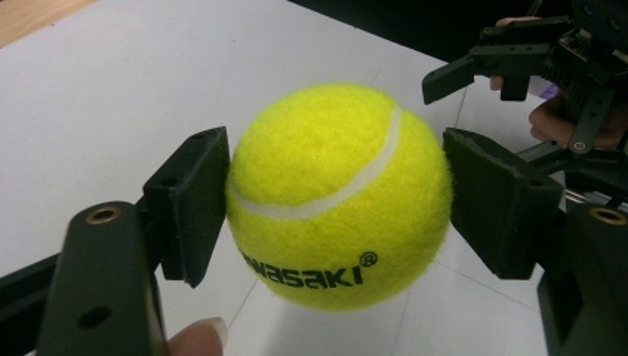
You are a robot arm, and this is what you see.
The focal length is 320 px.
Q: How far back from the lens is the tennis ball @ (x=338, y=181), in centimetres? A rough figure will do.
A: 6 cm
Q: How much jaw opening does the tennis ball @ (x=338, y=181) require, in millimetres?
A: 55 mm
